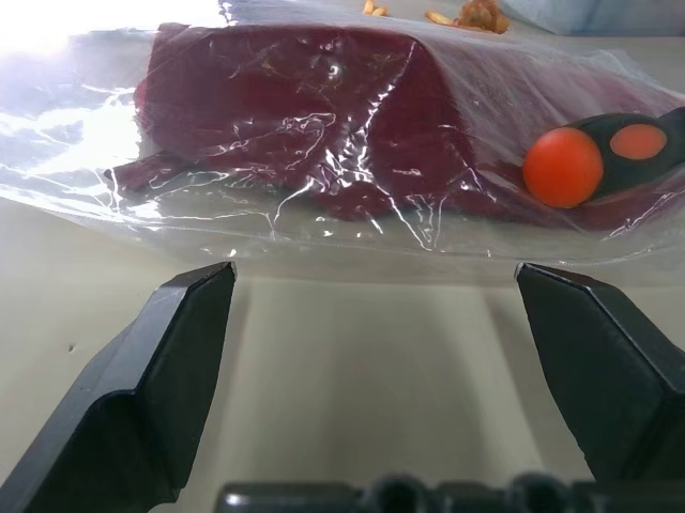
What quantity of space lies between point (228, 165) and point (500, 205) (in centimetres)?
7.5

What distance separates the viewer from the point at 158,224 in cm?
11.8

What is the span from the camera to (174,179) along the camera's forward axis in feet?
0.39

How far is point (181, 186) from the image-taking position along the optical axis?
0.12 m

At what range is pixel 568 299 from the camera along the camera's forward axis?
0.08 meters

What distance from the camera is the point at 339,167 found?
11.3 centimetres

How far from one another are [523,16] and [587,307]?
431 mm

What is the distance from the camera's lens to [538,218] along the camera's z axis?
0.398 ft

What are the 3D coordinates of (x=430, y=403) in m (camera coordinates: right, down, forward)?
(0.021, 0.035, 0.102)

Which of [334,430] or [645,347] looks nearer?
[645,347]

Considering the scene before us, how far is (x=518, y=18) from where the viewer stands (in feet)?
1.35

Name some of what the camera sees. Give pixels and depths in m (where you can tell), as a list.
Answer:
- pale beige table [365, 364]: 0.108 m
- dark red fabric cap [310, 139]: 0.113 m
- crinkled clear plastic bag [95, 170]

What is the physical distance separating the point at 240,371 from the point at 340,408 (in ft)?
0.09

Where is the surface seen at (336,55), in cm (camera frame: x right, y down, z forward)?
(-0.1, -5.4, 11.1)

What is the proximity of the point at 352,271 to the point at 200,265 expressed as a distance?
0.04 meters

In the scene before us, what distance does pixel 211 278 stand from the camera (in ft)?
0.27

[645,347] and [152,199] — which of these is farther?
[152,199]
